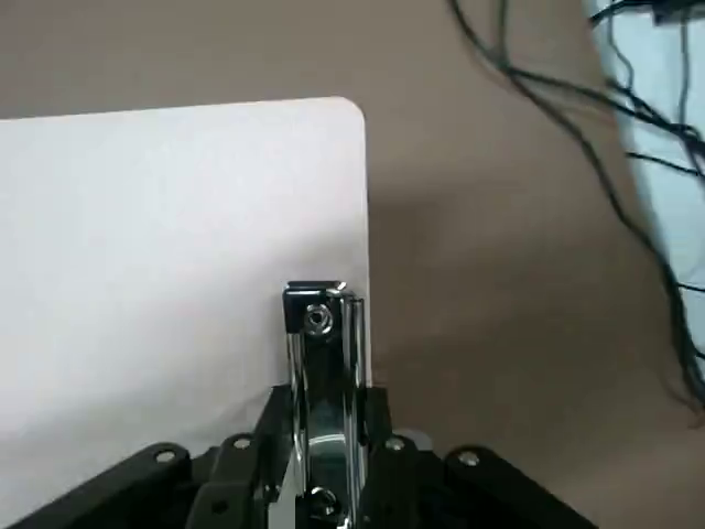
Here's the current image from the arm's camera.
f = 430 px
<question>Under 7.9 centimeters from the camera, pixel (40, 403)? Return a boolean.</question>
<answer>False</answer>
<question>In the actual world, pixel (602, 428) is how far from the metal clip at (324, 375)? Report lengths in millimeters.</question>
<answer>About 373 millimeters, straight-line.</answer>
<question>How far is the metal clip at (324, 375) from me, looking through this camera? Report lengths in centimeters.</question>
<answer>Depth: 14 centimeters.</answer>
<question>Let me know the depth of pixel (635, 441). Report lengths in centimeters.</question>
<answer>Close to 40 centimeters.</answer>
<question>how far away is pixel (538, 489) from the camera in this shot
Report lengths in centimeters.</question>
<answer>I'd say 9 centimeters.</answer>
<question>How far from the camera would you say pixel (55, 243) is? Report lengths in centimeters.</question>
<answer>15 centimeters or so.</answer>
